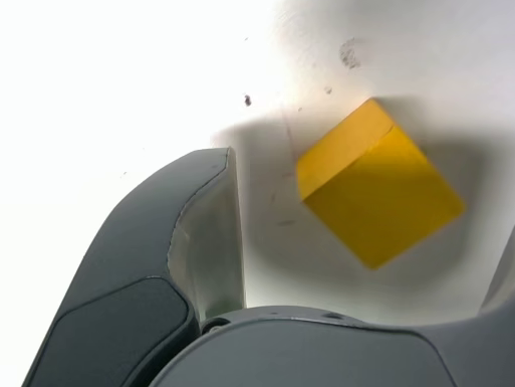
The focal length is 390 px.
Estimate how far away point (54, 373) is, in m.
0.061
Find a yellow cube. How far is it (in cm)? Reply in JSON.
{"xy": [376, 183], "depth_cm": 13.0}
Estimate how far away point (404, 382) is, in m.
0.051
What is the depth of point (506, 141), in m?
0.158
